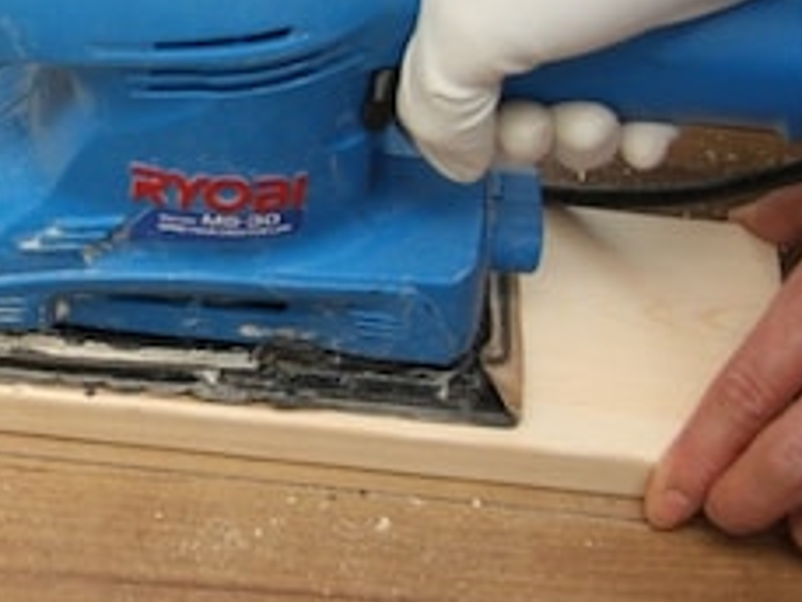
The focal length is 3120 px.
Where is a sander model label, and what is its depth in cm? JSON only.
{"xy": [215, 204], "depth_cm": 86.4}
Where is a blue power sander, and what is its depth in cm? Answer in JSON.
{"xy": [229, 134], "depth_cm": 84.0}
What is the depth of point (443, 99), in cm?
81.8
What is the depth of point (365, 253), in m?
0.882
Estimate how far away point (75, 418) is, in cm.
92.6
